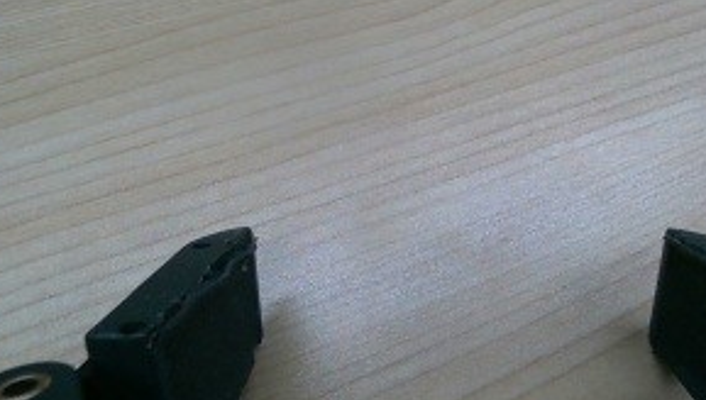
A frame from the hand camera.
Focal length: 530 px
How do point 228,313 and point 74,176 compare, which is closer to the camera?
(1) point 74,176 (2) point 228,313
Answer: 2
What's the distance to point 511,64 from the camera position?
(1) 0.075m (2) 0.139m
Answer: 2
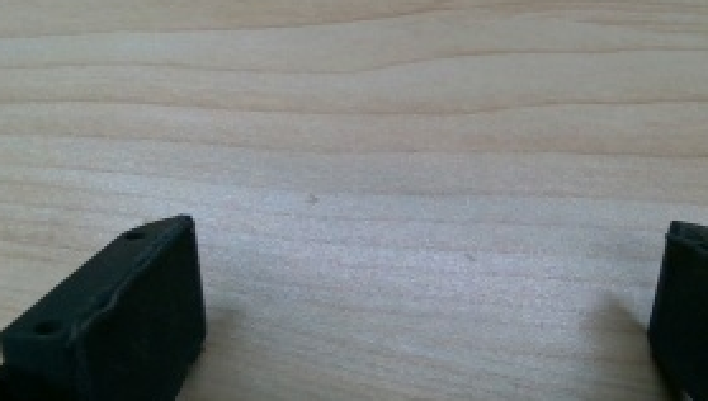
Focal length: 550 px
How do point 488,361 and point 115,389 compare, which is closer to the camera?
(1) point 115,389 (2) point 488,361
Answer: 1
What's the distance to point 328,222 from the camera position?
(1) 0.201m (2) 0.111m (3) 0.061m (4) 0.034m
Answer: 2
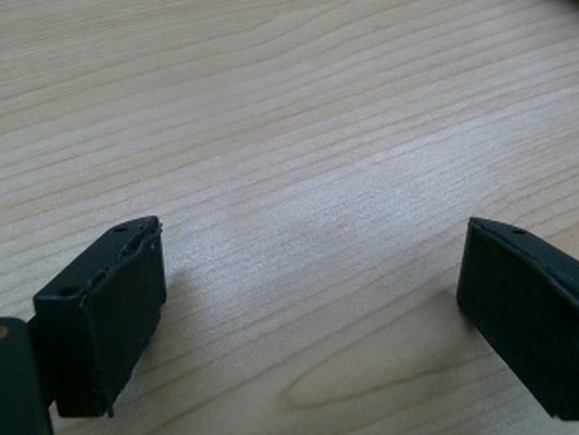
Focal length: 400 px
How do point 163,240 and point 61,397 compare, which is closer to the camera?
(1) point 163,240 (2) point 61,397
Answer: 2
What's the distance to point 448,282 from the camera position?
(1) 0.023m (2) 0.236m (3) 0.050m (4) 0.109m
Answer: 4
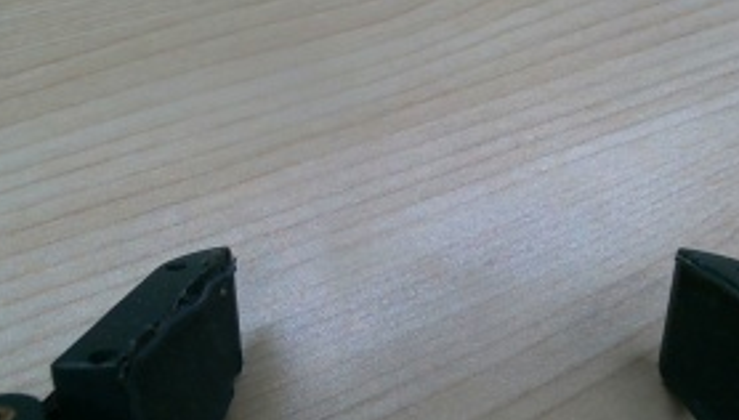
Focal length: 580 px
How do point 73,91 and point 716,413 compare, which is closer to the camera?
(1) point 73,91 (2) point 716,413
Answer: 2
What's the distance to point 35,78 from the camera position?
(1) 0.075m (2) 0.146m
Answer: 2
